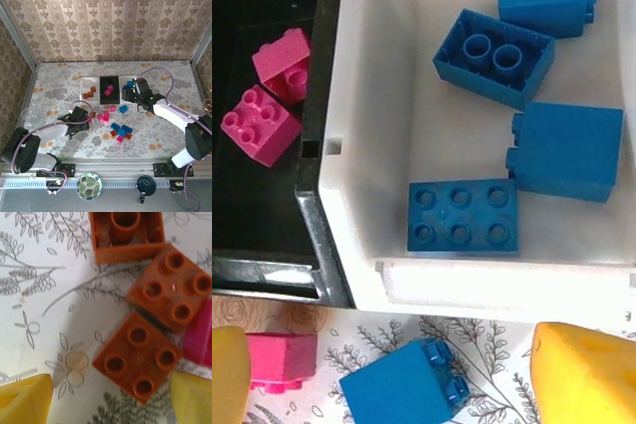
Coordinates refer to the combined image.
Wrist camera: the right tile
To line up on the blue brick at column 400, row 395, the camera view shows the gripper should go down.
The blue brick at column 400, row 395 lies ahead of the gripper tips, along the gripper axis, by 6.4 centimetres.
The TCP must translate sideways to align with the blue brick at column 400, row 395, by 0.5 centimetres right.
